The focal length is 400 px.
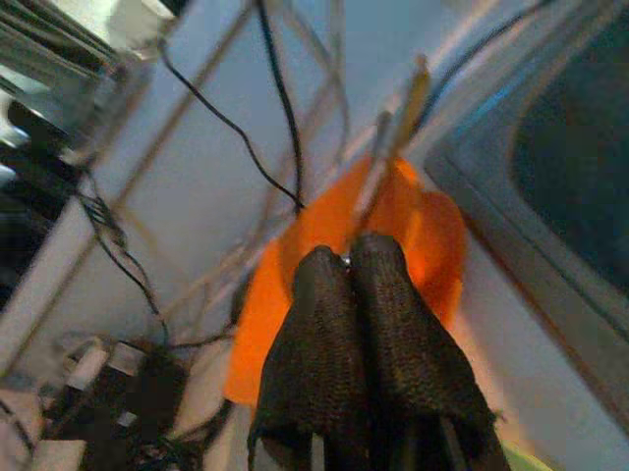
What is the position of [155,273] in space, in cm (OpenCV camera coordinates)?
(-20.8, 4.7, 51.5)

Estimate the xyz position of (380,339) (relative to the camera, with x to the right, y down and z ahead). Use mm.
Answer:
(11, 17, 67)

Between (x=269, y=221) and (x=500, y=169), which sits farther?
(x=269, y=221)

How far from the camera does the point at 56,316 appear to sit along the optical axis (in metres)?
0.555

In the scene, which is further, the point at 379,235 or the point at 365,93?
the point at 365,93

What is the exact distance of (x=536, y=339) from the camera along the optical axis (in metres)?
0.197

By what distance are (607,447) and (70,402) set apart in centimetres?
52.2

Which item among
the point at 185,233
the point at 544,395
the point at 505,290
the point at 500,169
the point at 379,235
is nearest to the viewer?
the point at 379,235

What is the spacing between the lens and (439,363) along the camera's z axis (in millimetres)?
62

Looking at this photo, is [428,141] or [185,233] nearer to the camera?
[428,141]

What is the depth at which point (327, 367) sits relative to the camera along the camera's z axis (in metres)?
0.061

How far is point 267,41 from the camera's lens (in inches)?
14.11

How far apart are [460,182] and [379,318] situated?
0.278m

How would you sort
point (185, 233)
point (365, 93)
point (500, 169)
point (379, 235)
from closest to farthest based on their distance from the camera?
point (379, 235)
point (500, 169)
point (365, 93)
point (185, 233)

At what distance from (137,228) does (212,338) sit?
0.181 m

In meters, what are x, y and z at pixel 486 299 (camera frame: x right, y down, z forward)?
(0.100, 0.037, 0.235)

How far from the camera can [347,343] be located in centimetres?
6.5

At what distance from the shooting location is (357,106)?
40.2 cm

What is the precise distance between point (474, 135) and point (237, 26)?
0.750ft

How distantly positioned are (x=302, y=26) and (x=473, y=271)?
258 millimetres

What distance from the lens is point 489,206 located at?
280 millimetres

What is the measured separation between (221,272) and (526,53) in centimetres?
40.4

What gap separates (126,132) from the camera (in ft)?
1.309
